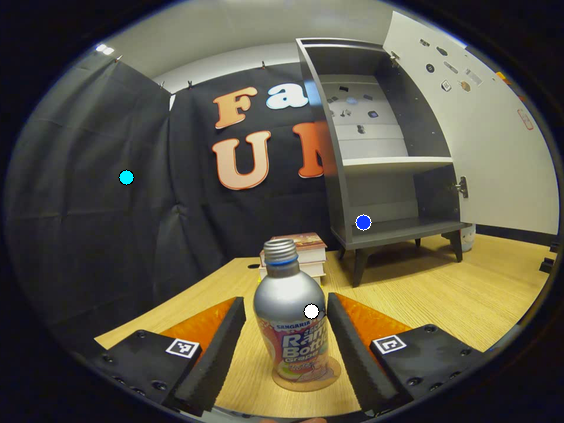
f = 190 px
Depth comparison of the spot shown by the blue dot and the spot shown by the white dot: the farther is the spot shown by the blue dot.
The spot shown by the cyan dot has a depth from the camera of 0.610 m.
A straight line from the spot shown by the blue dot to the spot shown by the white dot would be 0.617 m long.
